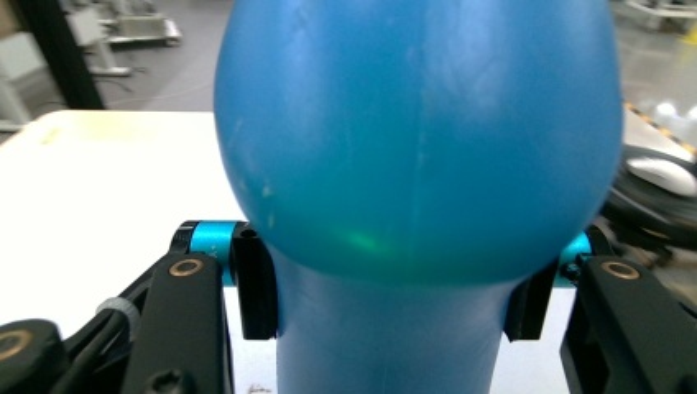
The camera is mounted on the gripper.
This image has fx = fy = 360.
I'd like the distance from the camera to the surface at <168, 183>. 0.361 meters
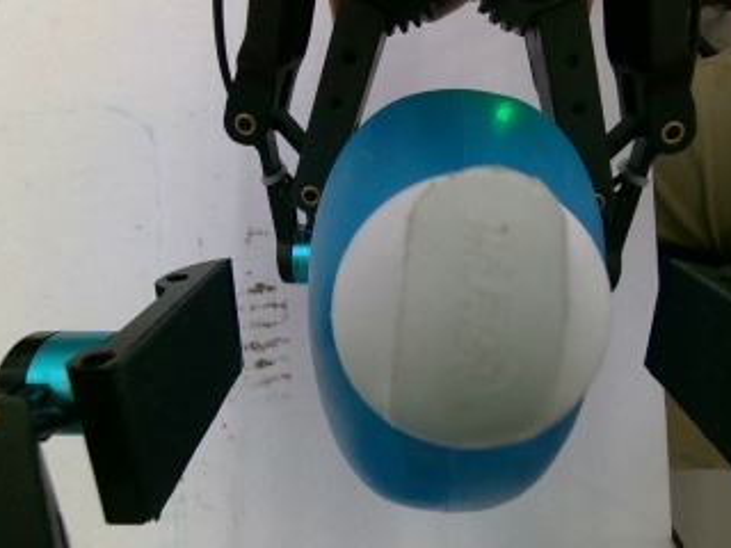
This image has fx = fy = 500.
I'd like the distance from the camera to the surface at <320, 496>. 0.303 meters
